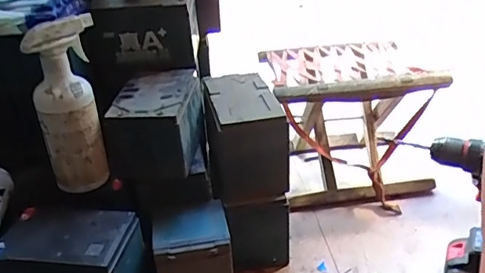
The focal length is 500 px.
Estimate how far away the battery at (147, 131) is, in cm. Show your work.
Endpoints: (157, 73), (157, 179)
True size ≈ 15.3 cm
Apparent size = 179 − 73 = 106 px
Distance = focal length × true size / apparent size = 500 × 15.3 / 106 = 72.2 cm
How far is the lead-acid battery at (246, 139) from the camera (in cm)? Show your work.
Endpoints: (242, 74), (254, 203)
True size ≈ 20.4 cm
Apparent size = √((254 − 242)² + (203 − 74)²) = 130 px
Distance = focal length × true size / apparent size = 500 × 20.4 / 130 = 78.5 cm
